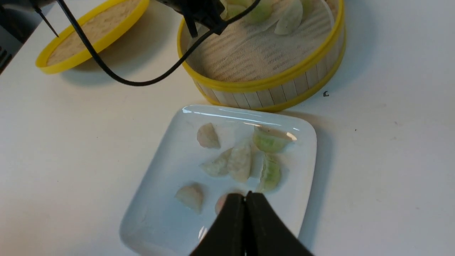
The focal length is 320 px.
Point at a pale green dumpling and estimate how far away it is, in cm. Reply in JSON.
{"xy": [271, 175], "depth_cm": 42.5}
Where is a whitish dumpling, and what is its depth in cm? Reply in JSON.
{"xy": [207, 137], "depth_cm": 49.3}
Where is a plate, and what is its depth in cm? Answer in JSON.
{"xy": [163, 228], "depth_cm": 45.0}
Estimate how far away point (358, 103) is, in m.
0.46
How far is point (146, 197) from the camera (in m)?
0.48
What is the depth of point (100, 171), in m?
0.54
